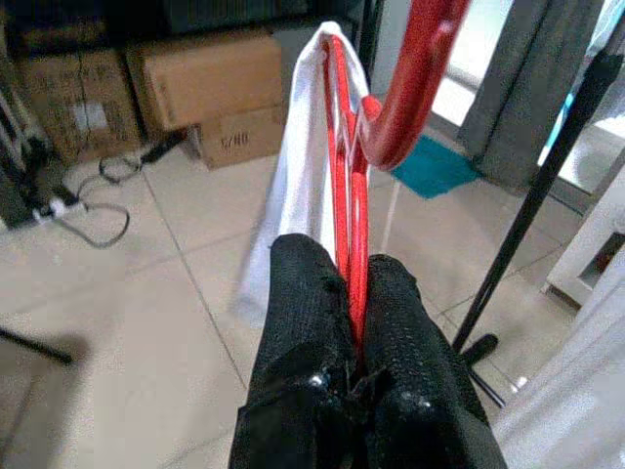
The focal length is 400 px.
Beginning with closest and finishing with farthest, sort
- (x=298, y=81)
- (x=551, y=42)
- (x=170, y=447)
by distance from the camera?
(x=298, y=81) → (x=170, y=447) → (x=551, y=42)

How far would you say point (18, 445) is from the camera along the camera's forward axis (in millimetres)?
798

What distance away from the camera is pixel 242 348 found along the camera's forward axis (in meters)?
0.929

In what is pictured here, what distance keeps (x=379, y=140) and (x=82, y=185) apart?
1.580 metres

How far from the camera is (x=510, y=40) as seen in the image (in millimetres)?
1146

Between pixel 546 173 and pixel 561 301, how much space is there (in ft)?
2.280

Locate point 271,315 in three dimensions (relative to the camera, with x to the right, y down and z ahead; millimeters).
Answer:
(-8, 15, 69)

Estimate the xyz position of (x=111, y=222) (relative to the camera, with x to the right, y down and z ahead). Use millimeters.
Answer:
(-643, -26, 1233)

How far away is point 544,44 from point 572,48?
7.0 cm

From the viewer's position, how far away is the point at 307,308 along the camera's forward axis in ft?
0.219

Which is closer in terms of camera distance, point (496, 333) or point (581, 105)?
point (581, 105)

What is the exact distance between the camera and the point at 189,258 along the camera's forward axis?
3.669 ft

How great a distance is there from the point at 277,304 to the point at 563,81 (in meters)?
1.332

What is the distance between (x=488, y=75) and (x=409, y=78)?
54.41 inches

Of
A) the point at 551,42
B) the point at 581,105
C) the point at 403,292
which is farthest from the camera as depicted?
the point at 551,42

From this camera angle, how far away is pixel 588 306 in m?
0.575

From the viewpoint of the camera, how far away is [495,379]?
92.6 centimetres

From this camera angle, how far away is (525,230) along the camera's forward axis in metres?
0.616

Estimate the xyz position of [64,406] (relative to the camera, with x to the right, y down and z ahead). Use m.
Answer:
(-0.539, 0.380, 0.836)

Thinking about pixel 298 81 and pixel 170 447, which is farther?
pixel 170 447

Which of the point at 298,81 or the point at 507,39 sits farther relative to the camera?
the point at 507,39

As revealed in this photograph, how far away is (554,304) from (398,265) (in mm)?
1194

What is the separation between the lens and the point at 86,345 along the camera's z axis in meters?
0.923
